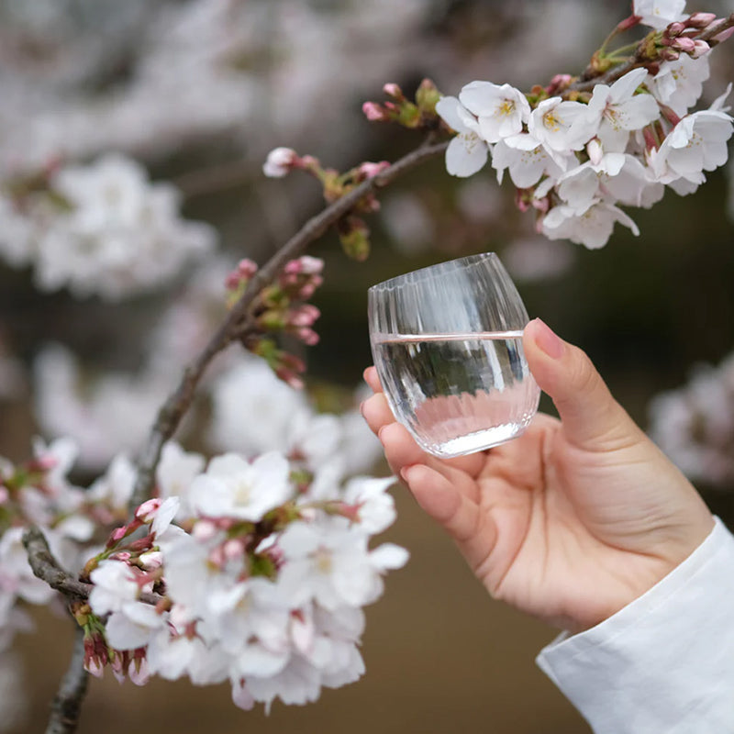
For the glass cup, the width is 73 mm.
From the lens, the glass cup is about 463 mm away.
